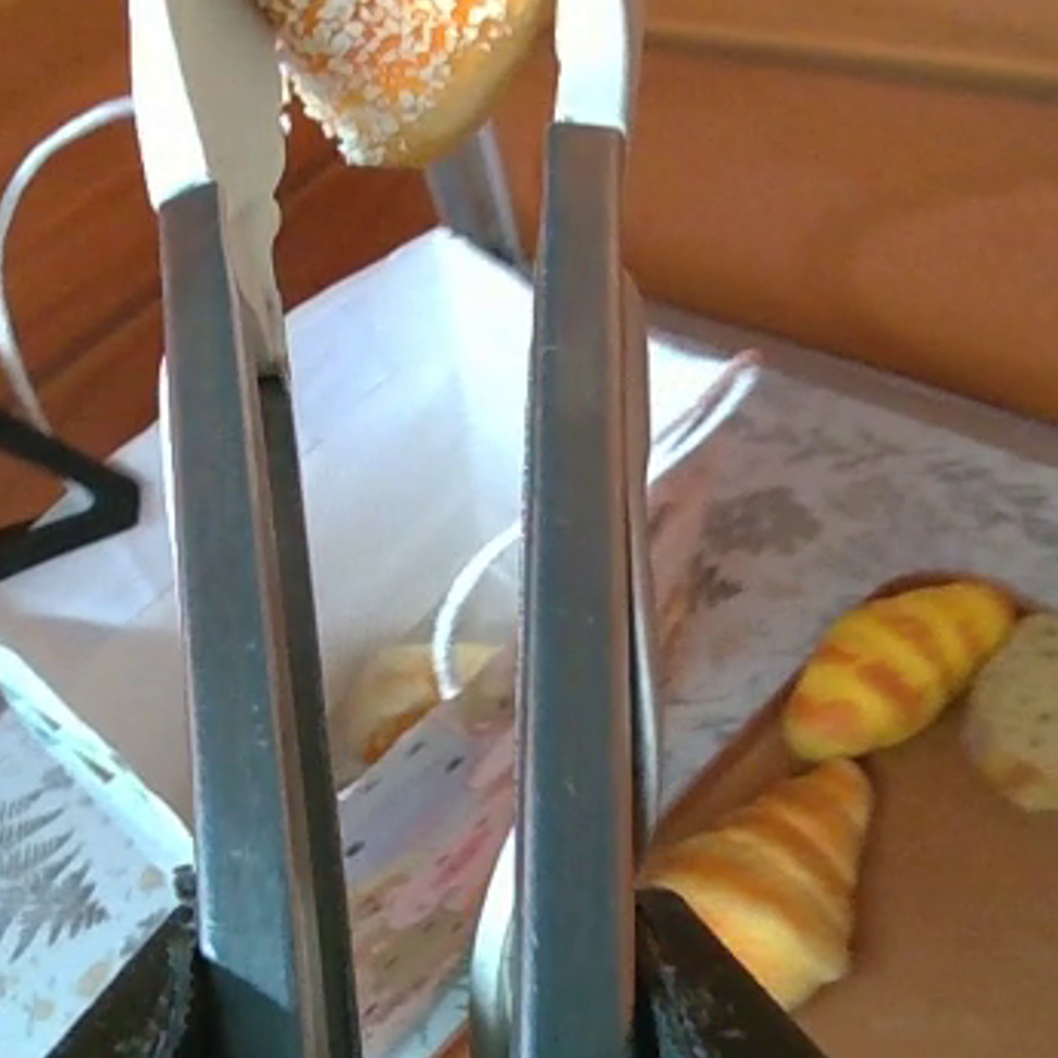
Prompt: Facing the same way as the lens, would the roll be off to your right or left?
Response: right

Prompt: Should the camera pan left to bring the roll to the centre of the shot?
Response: no

